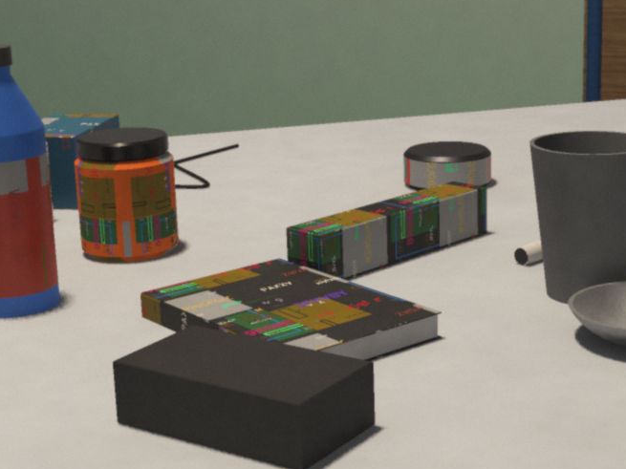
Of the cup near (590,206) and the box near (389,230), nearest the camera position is the cup.
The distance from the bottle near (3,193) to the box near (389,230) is 29.5 cm.
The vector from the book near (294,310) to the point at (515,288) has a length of 18.2 cm.
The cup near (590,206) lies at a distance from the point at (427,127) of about 70.6 cm.
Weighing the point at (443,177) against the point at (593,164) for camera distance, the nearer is the point at (593,164).
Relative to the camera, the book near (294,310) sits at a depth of 86.9 cm.
